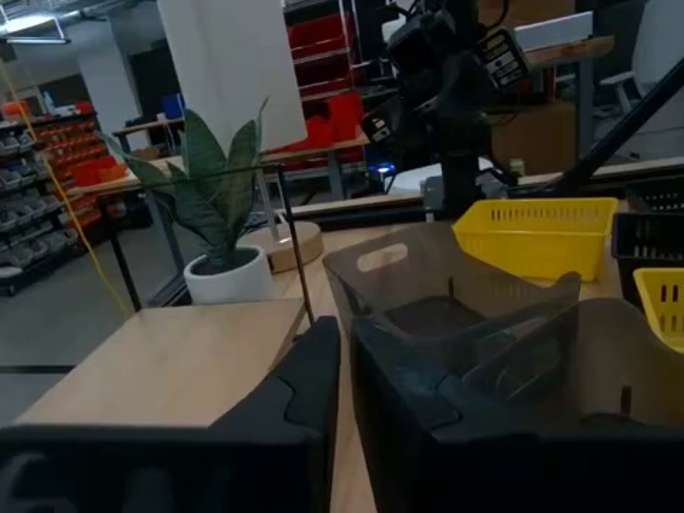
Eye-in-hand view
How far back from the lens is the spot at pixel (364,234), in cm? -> Approximately 77.2 cm
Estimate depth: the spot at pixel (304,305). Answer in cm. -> Approximately 46.7 cm
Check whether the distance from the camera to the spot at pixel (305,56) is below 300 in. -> Yes
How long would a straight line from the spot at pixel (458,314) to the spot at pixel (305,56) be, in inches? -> Approximately 156.9 in
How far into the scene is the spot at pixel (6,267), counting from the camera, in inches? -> Approximately 125.4 in
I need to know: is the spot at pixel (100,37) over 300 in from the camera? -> No
